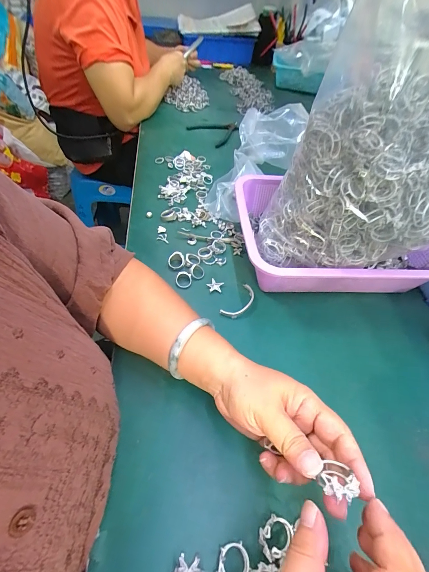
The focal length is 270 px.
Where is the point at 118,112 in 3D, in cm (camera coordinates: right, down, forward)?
(-22.9, -41.3, 65.0)

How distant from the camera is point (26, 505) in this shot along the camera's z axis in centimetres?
16.0

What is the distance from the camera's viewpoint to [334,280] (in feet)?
1.197

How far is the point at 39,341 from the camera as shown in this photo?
0.190m

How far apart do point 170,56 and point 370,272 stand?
0.750 metres

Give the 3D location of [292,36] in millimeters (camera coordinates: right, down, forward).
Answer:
(265, -842, 926)

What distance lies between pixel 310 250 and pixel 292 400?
20.6cm

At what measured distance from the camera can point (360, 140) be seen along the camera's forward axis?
25.1cm

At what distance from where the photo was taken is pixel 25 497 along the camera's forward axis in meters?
0.161

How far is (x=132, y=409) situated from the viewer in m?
0.299

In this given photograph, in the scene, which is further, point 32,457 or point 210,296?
point 210,296

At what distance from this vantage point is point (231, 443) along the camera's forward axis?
0.282 meters

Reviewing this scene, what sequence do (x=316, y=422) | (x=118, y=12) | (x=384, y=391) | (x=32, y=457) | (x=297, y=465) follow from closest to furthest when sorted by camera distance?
1. (x=32, y=457)
2. (x=297, y=465)
3. (x=316, y=422)
4. (x=384, y=391)
5. (x=118, y=12)

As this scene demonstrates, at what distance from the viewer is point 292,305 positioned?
0.395 metres

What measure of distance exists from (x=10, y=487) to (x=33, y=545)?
3.7 cm

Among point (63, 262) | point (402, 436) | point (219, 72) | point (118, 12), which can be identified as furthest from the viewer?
point (219, 72)

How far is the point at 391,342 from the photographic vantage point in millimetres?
374

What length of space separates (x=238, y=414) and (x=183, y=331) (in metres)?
0.092

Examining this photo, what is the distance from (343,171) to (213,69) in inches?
38.32

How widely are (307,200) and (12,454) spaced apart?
332mm

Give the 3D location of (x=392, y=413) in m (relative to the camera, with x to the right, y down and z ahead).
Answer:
(0.206, 0.148, 0.318)

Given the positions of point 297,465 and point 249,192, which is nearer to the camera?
point 297,465
